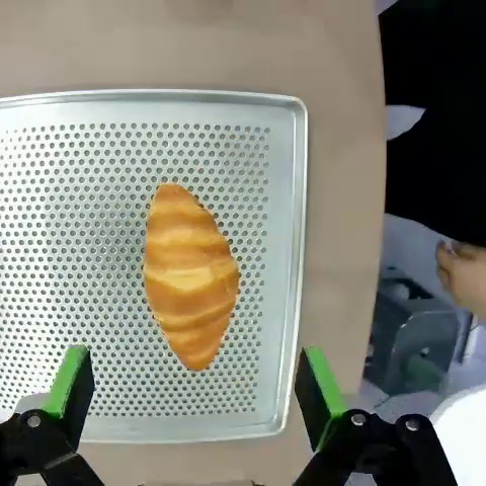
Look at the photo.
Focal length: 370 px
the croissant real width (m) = 0.067
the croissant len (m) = 0.132
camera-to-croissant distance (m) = 0.245
